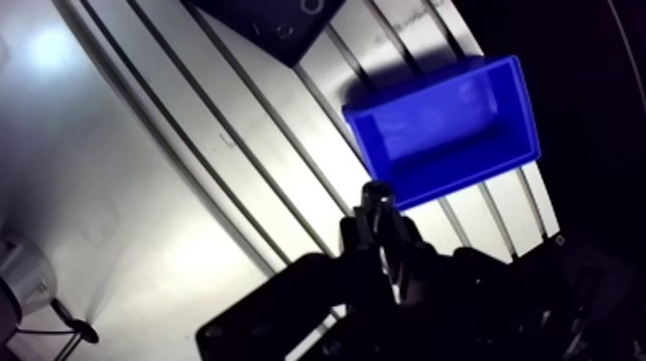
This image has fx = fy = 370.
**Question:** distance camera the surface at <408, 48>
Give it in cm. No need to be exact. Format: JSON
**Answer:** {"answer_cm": 35}

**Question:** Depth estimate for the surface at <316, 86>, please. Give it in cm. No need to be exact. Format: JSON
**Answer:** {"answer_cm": 38}

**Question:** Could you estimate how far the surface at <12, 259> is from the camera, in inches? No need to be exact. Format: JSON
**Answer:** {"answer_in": 17}

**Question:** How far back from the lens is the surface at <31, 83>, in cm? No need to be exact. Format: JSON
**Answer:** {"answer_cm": 38}

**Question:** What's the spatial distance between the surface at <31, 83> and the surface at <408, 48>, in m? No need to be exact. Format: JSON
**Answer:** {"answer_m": 0.47}

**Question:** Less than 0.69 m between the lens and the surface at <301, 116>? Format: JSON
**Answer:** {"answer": true}

